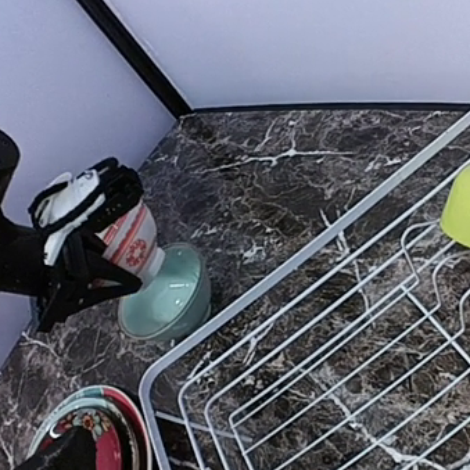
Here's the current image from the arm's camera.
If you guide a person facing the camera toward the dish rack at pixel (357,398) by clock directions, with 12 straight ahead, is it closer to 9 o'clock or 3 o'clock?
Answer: 9 o'clock
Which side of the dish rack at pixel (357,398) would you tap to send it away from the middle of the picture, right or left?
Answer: left
